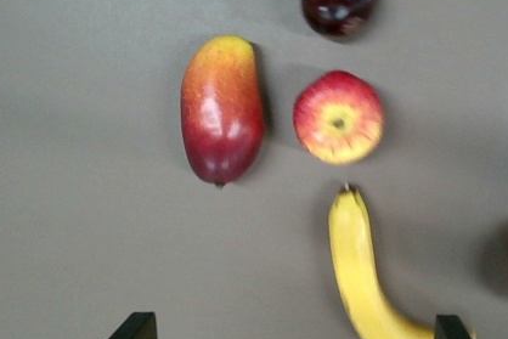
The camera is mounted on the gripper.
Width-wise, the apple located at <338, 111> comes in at 0.069 m.
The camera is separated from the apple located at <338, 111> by 0.357 m.
